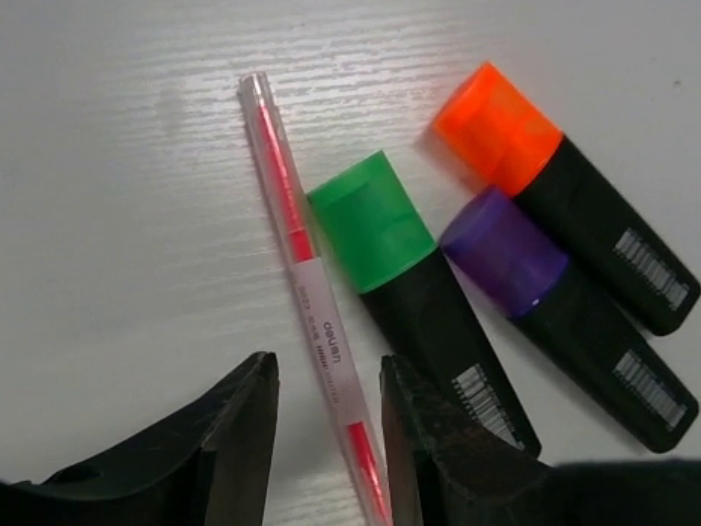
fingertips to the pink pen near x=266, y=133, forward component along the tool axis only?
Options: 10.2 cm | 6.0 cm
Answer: 6.0 cm
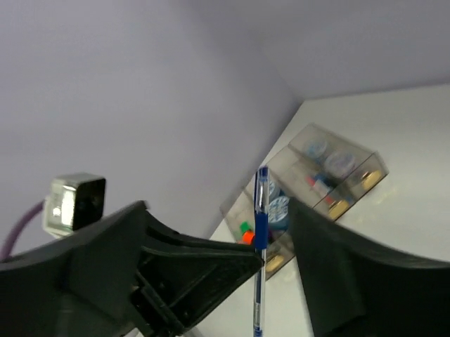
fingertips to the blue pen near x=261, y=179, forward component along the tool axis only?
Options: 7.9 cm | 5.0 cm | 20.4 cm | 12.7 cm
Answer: 5.0 cm
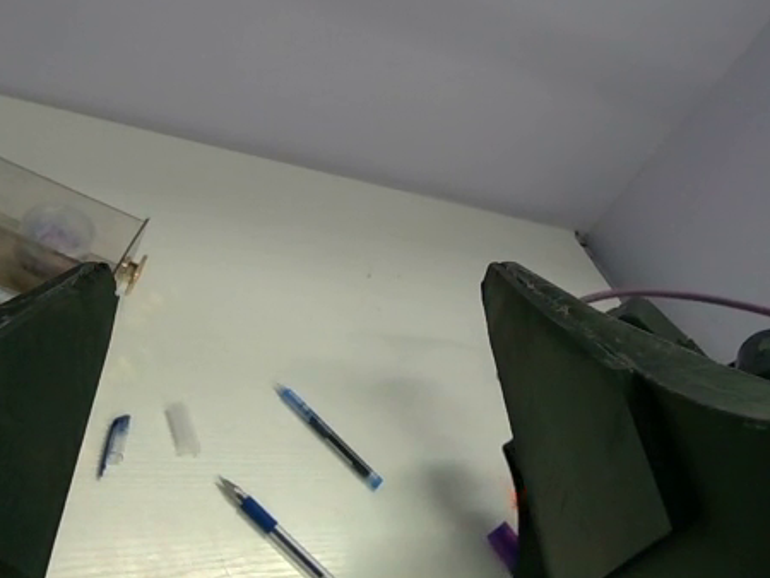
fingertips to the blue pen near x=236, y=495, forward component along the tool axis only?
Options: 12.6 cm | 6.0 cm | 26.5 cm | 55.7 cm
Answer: 6.0 cm
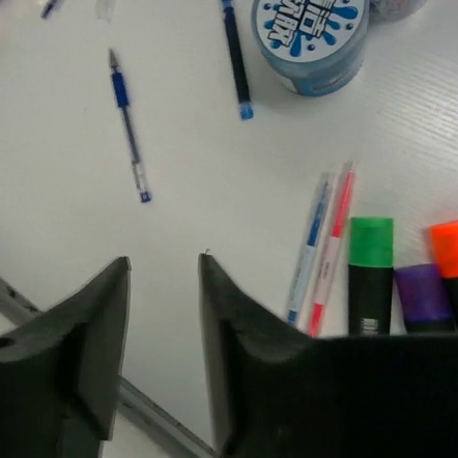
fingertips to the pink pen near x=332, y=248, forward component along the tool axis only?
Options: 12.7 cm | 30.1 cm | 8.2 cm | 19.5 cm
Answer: 8.2 cm
